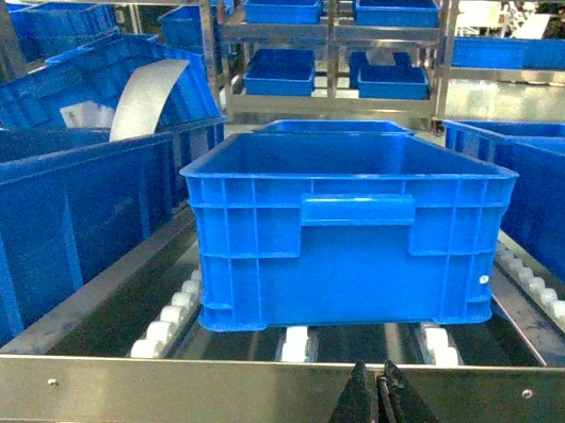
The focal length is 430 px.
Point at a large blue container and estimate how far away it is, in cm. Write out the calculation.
Location: (331, 227)
Endpoints: (198, 233), (499, 223)
Size in the image = √((499 - 198)² + (233 - 223)²) = 301 px
Physical size ≈ 28.7 cm
Depth = focal length × physical size / size in the image = 430 × 28.7 / 301 = 41.0 cm
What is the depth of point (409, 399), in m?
0.083
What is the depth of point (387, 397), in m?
0.086
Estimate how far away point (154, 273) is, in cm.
57.5
